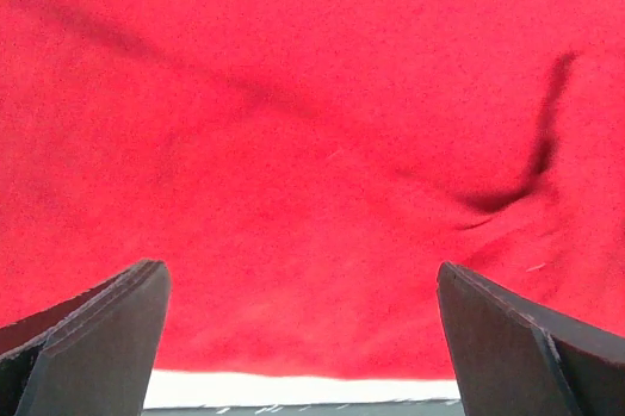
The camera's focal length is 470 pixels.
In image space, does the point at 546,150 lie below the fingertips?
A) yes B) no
B)
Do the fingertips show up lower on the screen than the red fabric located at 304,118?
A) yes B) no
A)
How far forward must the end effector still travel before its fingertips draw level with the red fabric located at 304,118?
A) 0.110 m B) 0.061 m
A)
